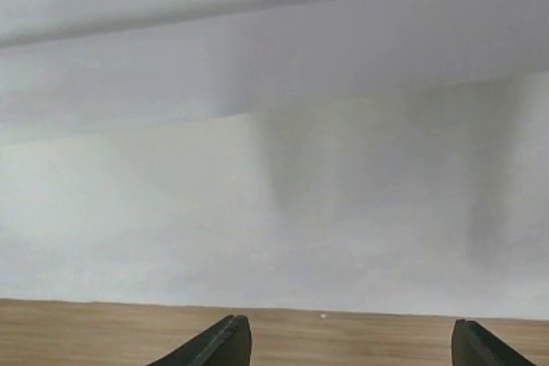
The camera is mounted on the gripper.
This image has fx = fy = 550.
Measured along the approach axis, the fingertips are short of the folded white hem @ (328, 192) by 4.5 cm.
